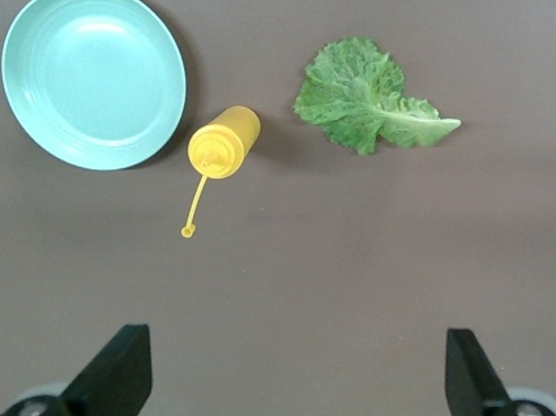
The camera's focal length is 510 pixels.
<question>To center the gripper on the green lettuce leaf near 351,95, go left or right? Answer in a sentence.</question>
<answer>To bring the tool in line with the green lettuce leaf near 351,95, nudge it right.</answer>
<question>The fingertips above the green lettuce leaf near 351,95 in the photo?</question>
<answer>No.</answer>
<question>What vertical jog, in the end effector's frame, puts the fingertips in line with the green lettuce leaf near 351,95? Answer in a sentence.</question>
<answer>In the wrist camera image, the vertical offset of the green lettuce leaf near 351,95 from the gripper's pointing line is 80 millimeters up.</answer>
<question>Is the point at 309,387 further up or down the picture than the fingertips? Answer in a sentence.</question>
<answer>In the picture, the point at 309,387 appears further down.</answer>
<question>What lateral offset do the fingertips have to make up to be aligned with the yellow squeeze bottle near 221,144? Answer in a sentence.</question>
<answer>Compared with the fingertips, the yellow squeeze bottle near 221,144 sits off to the side by 82 millimeters to the left.</answer>
